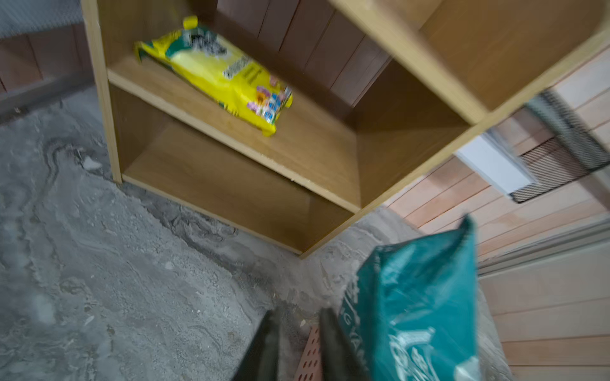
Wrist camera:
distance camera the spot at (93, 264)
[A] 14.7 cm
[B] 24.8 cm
[B] 24.8 cm
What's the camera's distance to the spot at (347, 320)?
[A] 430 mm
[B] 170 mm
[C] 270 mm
[B] 170 mm
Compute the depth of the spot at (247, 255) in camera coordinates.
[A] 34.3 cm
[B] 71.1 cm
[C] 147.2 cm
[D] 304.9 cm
[A] 34.3 cm
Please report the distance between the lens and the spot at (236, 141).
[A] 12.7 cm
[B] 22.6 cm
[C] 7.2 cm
[B] 22.6 cm
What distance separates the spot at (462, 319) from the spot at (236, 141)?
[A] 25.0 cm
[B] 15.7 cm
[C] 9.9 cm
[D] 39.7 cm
[A] 25.0 cm
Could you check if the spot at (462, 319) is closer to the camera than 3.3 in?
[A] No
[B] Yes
[A] No
